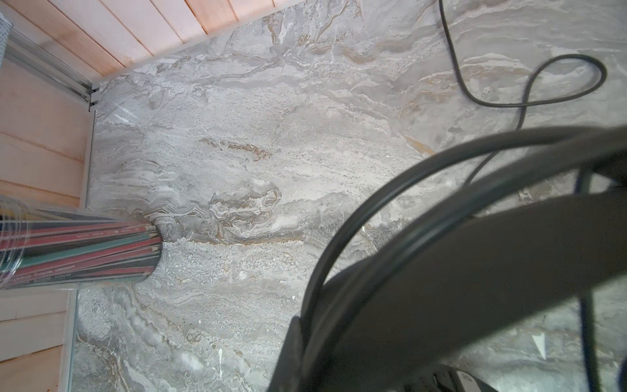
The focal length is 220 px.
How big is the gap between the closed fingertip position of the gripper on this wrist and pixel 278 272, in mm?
180

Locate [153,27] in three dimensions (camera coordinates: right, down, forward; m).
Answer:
(-0.272, -0.290, 0.390)

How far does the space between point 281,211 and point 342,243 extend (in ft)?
0.68

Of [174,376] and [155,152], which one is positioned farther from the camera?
[155,152]

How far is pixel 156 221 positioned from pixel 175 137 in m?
0.13

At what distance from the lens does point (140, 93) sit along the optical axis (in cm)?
39.1

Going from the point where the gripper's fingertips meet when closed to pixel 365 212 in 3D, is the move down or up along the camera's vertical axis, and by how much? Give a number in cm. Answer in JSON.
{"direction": "up", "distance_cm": 4.7}

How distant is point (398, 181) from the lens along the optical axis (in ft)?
0.24

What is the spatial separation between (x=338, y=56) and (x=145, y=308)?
42.2cm

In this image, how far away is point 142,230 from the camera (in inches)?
11.71

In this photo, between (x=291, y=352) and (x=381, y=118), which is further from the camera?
(x=381, y=118)

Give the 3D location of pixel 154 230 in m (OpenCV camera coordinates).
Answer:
(-0.217, 0.038, 0.315)

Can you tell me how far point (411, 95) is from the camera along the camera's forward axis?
27.9 cm

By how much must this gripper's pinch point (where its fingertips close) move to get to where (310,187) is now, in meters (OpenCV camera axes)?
(0.005, -0.068, 0.188)

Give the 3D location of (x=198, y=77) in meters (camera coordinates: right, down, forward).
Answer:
(-0.181, -0.194, 0.367)

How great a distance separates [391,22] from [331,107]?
0.14m

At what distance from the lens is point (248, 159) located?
0.31m

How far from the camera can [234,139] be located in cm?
32.4

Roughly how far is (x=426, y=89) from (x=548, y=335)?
26.6 cm

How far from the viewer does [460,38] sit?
28.1 centimetres

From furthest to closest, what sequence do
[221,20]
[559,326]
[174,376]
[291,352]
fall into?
[221,20] > [174,376] > [559,326] > [291,352]

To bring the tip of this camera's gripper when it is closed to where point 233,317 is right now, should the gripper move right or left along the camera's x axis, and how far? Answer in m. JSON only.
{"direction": "left", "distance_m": 0.089}

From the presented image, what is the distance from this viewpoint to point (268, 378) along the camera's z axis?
24.5 cm

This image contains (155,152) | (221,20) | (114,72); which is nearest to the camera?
(155,152)

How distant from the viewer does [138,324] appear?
29.5cm

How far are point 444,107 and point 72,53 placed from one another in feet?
2.08

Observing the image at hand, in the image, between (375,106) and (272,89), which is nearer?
(375,106)
